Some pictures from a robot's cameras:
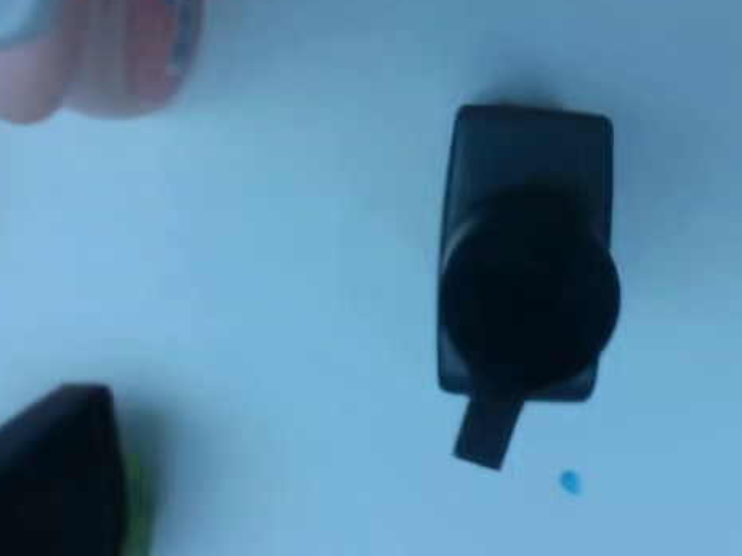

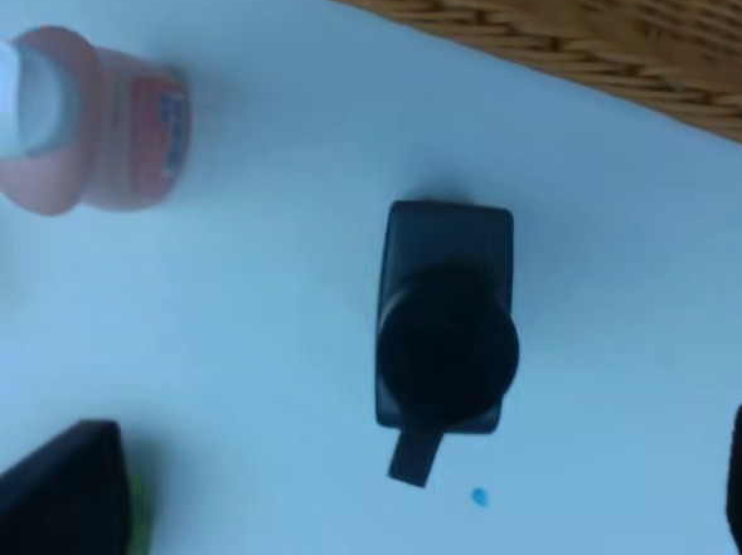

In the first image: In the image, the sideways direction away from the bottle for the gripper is right.
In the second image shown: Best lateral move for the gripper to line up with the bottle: left.
